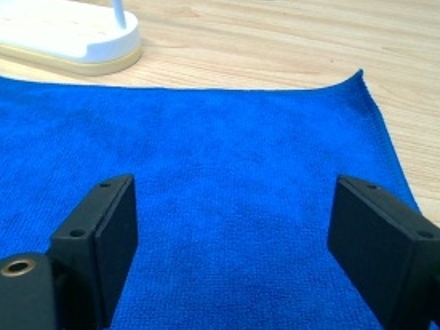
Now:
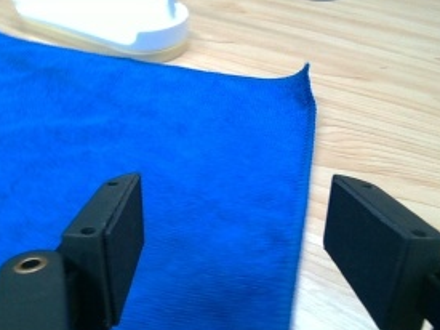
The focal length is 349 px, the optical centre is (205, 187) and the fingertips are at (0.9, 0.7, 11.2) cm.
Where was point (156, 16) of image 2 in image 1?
[104, 27]
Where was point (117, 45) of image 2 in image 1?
[69, 58]
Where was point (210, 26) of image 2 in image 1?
[164, 32]
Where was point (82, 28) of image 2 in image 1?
[34, 44]
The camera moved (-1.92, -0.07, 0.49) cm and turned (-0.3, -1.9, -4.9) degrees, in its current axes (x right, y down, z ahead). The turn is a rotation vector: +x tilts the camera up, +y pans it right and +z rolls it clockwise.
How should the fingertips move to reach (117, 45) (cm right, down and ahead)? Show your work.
Same point in image 1: (69, 58)
Lens distortion: small
With the camera's turn undone = (69, 58) rotated by (0.3, 1.9, 4.9) degrees = (93, 47)
Disparity in x = 93 - 117 = -24 px
Pixels from centre = 93 - 205 = -112 px
Depth = (focal length * move right - pixels from centre * move ahead) / disparity = (349 * (-1.92) - (-112) * 0.49) / (-24) = (-670.08 - (-54.88)) / (-24) = -615.2 / (-24) = 25.6 cm
Right of the camera = (x - centre x) * depth / focal length = (117 - 205) * 25.6 / 349 = -6.5 cm
Down from the camera = (y - centre y) * depth / focal length = (45 - 187) * 25.6 / 349 = -10.4 cm
From the fingertips = (right, down, depth) - fingertips = (-6.5, -10.4, 25.6) - (0.9, 0.7, 11.2) = (-7.4, -11.1, 14.4) cm
If I closed now, would that point be between the fingertips? no
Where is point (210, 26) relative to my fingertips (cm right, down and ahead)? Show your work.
Same point in image 1: (164, 32)
Lens distortion: small
With the camera's turn undone = (164, 32) rotated by (0.3, 1.9, 4.9) degrees = (189, 28)
Disparity in x = 189 - 210 = -21 px
Pixels from centre = 189 - 205 = -16 px
Depth = (focal length * move right - pixels from centre * move ahead) / disparity = (349 * (-1.92) - (-16) * 0.49) / (-21) = (-670.08 - (-7.84)) / (-21) = -662.24 / (-21) = 31.5 cm
Right of the camera = (x - centre x) * depth / focal length = (210 - 205) * 31.5 / 349 = 0.5 cm
Down from the camera = (y - centre y) * depth / focal length = (26 - 187) * 31.5 / 349 = -14.5 cm
From the fingertips = (right, down, depth) - fingertips = (0.5, -14.5, 31.5) - (0.9, 0.7, 11.2) = (-0.4, -15.2, 20.3) cm
If I closed now, would that point be between the fingertips? no
